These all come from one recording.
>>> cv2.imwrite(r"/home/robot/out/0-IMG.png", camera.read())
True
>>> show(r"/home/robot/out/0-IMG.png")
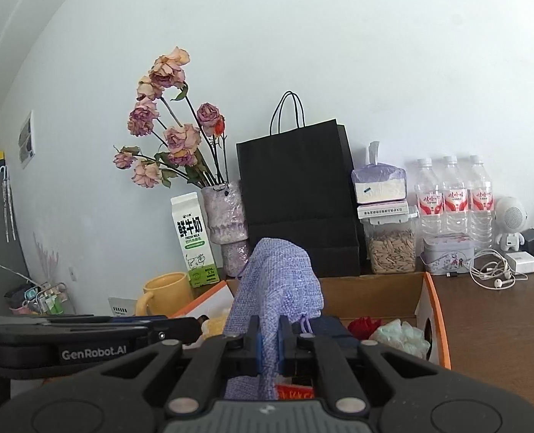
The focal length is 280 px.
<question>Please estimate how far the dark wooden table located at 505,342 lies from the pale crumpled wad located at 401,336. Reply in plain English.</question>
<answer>Approximately 166 mm.</answer>
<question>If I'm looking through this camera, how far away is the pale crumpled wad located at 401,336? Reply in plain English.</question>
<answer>Somewhere near 237 mm.</answer>
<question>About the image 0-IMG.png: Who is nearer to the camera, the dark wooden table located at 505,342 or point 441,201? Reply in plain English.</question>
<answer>The dark wooden table located at 505,342 is closer.</answer>
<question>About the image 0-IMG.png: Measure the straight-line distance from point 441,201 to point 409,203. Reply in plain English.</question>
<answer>It's about 75 mm.</answer>
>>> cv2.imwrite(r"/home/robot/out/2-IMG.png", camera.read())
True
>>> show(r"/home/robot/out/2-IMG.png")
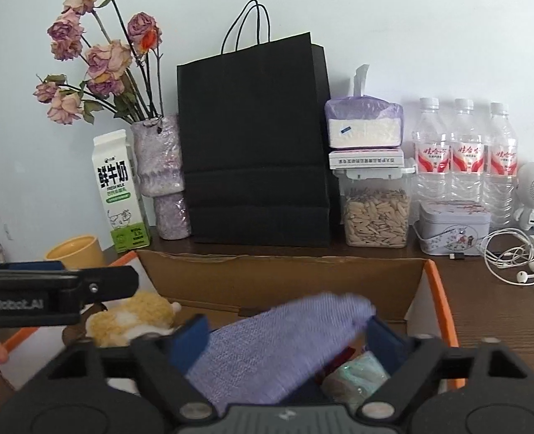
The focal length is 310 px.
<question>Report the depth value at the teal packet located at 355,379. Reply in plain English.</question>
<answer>Around 148 mm.</answer>
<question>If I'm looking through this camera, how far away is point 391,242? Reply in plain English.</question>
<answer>Roughly 433 mm from the viewpoint.</answer>
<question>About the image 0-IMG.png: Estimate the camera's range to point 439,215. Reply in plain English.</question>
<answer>Looks like 532 mm.</answer>
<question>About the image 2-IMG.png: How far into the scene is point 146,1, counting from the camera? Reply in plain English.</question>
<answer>Roughly 570 mm from the viewpoint.</answer>
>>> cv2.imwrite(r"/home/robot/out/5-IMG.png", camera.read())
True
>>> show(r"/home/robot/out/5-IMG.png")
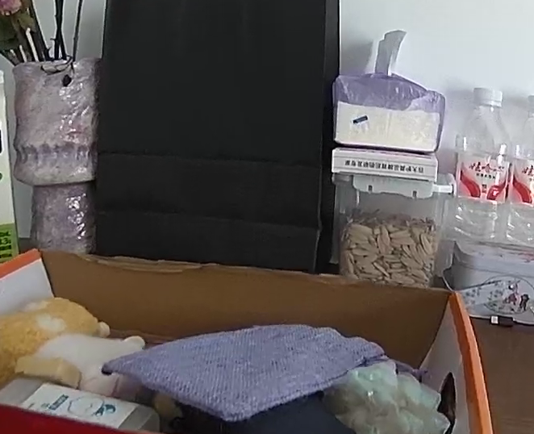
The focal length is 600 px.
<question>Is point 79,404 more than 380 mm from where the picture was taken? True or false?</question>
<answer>False</answer>
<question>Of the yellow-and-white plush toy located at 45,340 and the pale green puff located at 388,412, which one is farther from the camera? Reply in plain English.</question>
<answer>The yellow-and-white plush toy is more distant.</answer>
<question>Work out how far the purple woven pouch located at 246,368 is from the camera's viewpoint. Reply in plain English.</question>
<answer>I'd say 293 mm.</answer>
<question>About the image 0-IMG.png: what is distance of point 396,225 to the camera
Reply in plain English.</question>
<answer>Close to 520 mm.</answer>
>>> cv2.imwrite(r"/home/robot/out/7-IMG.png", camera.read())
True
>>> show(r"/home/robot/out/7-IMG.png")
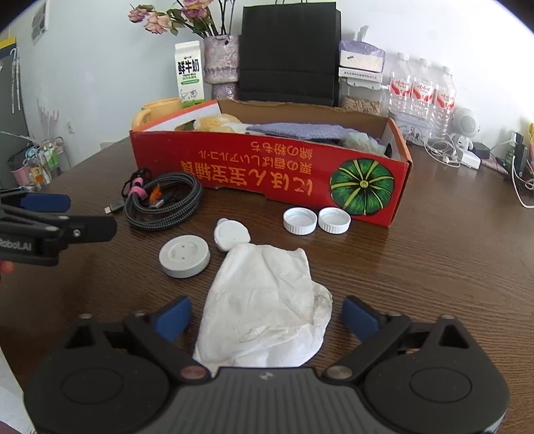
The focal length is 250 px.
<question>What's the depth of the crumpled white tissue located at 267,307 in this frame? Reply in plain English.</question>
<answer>Depth: 132 mm.</answer>
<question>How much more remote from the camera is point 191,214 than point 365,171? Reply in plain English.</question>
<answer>43 mm more distance.</answer>
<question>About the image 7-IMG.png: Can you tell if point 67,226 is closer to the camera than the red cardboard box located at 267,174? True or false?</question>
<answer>True</answer>
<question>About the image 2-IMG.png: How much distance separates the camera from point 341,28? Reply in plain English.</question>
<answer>That's 464 mm.</answer>
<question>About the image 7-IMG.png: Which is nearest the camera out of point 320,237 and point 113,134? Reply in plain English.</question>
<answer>Point 320,237 is in front.</answer>
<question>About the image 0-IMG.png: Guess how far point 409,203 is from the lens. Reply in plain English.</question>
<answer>That's 580 mm.</answer>
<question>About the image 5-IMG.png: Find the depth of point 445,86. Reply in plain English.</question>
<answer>662 mm or so.</answer>
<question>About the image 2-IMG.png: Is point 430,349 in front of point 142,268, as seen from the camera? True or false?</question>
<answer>True</answer>
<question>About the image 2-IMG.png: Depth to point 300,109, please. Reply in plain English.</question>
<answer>It's about 426 mm away.</answer>
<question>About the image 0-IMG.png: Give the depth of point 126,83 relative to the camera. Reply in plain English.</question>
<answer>929 mm, roughly.</answer>
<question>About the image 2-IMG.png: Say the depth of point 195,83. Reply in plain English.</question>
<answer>Looks like 489 mm.</answer>
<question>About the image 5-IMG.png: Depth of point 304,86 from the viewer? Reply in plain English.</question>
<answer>Close to 587 mm.</answer>
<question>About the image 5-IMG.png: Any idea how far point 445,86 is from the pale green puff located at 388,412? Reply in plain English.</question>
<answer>Approximately 482 mm.</answer>
